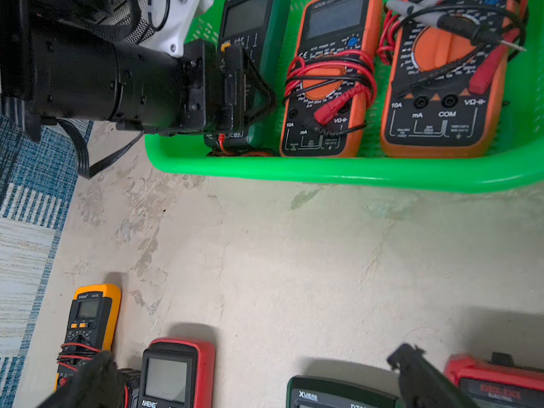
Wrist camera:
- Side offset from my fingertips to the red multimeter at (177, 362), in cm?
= left by 8.4
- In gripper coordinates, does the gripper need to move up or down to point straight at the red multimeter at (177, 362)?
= down
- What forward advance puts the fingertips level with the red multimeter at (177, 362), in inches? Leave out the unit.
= 5.5
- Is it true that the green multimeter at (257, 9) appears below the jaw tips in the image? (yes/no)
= no
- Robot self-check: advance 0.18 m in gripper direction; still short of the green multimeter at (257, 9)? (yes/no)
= yes
